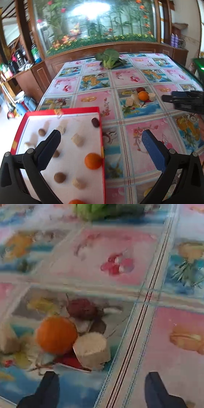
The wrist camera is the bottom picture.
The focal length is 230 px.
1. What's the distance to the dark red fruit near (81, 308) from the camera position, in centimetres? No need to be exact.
about 20cm
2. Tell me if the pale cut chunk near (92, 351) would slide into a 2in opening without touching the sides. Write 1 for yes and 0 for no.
1
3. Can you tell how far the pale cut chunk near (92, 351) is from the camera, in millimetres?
about 164mm
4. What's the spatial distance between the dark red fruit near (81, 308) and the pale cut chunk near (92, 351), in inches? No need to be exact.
about 2in
